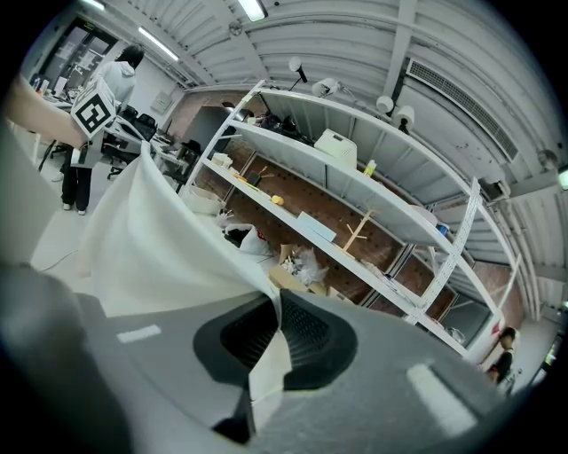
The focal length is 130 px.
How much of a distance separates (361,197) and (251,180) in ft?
2.756

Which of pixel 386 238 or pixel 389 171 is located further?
pixel 386 238

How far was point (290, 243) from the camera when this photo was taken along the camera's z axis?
4.612ft

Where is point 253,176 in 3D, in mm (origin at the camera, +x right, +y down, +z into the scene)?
(-222, -380, 1024)

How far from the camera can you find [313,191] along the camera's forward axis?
1348mm

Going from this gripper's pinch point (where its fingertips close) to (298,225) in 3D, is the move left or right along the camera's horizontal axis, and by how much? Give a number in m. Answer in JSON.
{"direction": "right", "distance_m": 0.103}

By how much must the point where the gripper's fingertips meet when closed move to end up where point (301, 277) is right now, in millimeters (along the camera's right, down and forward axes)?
(130, 275, 672)

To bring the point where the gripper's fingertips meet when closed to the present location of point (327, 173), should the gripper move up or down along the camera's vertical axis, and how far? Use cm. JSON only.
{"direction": "up", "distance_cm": 42.1}

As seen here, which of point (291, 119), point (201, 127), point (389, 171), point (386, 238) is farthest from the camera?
point (201, 127)

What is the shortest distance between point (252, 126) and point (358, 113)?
75.2 centimetres

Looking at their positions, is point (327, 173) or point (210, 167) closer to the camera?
point (327, 173)

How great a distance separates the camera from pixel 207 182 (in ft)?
6.114

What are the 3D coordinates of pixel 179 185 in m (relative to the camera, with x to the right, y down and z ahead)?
(-1.492, -0.569, 1.656)

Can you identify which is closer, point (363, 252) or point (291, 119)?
point (291, 119)

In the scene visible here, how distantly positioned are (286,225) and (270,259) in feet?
1.452

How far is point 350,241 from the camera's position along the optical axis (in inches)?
28.93

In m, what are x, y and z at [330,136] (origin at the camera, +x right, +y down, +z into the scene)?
(0.305, -0.539, 0.711)

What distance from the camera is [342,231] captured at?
123.9 cm

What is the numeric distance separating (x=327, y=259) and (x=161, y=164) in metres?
3.816

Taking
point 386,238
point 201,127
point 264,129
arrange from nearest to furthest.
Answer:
1. point 264,129
2. point 386,238
3. point 201,127

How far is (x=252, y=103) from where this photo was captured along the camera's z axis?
1694 mm

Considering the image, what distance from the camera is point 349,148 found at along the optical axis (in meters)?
0.660

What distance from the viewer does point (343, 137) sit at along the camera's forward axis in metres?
0.665

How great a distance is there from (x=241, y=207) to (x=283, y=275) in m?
1.153

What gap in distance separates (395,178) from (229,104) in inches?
83.02

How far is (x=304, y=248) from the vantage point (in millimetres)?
920

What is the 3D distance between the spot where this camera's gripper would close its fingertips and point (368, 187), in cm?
73.8
